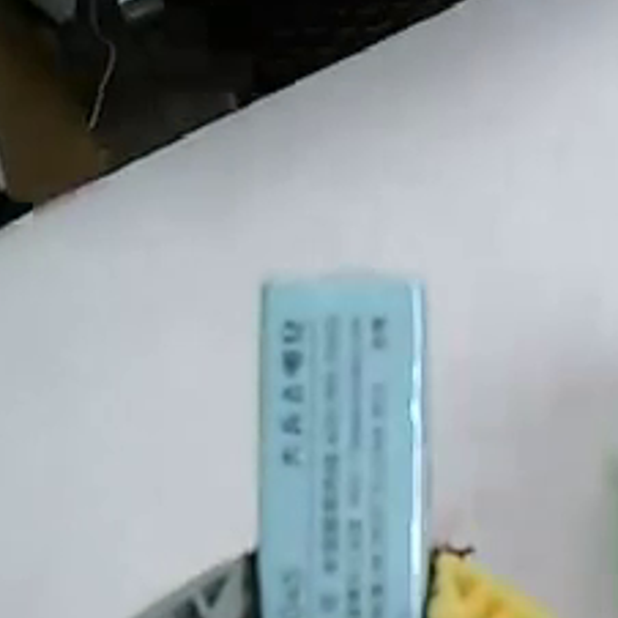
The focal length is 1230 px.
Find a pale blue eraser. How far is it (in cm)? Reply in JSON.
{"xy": [343, 430], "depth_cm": 13.2}
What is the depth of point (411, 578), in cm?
12.8
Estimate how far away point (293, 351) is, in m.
0.13
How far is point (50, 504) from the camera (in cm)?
47.9
